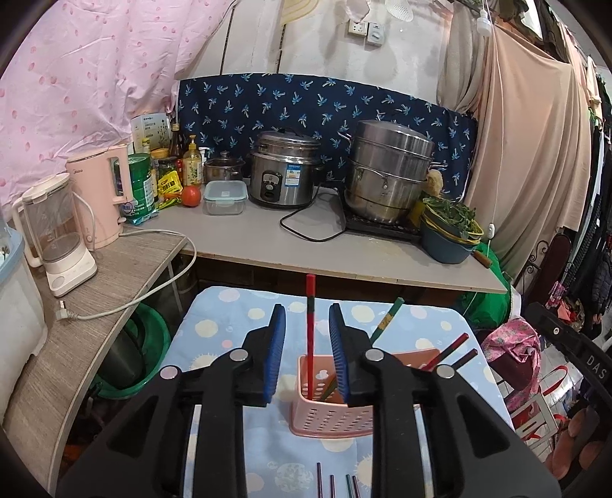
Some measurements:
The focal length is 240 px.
**The spot at 212,165 is how far from the camera?**
89.4cm

**Q: distance between the spot at 398,75 and the spot at 360,84?**
26.8cm

**ok so the spot at 367,439 and the spot at 262,236, which one is further away from the camera in this shot**
The spot at 262,236

